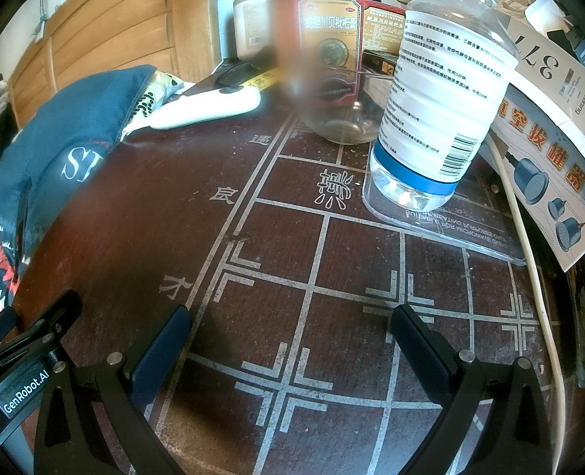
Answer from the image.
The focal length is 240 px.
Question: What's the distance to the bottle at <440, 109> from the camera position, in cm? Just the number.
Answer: 10

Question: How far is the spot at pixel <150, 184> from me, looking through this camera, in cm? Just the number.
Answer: 19

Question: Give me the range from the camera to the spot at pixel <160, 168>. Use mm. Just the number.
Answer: 202

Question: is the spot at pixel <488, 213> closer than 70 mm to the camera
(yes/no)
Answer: No

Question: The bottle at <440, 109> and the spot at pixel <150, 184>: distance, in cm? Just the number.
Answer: 23

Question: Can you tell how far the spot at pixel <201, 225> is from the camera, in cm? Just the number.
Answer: 16

